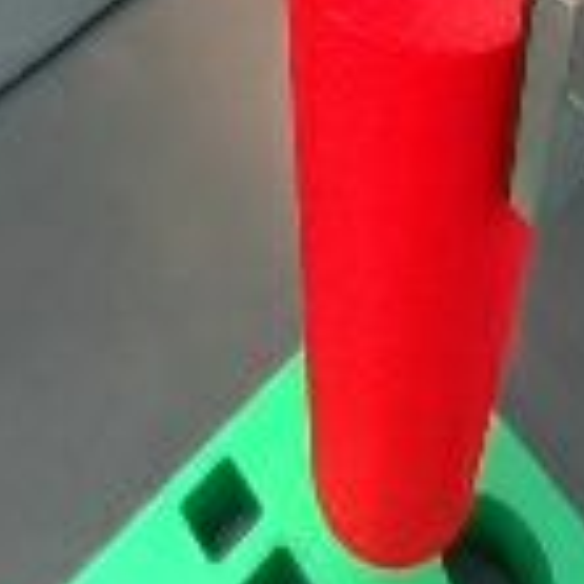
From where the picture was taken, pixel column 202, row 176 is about 49 centimeters away.
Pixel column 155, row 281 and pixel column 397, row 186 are 34 centimeters apart.
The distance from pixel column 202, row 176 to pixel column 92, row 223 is 6 centimeters.
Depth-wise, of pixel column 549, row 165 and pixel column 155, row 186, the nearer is pixel column 549, row 165.
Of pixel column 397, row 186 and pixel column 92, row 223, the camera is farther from pixel column 92, row 223.
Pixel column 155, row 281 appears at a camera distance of 46 centimeters.
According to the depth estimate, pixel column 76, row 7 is 53 centimeters from the camera.
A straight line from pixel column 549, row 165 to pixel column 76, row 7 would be 46 centimeters long.
